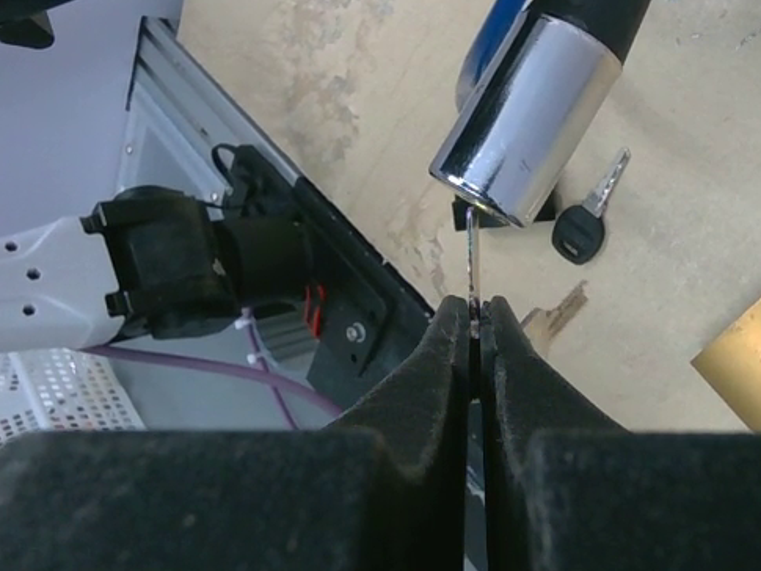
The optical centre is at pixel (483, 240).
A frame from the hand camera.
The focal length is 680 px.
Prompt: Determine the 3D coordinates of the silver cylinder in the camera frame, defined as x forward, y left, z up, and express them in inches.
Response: (5.3, -0.4, 1.1)

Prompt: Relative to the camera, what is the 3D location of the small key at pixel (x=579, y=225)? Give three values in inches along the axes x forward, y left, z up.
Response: (13.5, -1.9, 0.3)

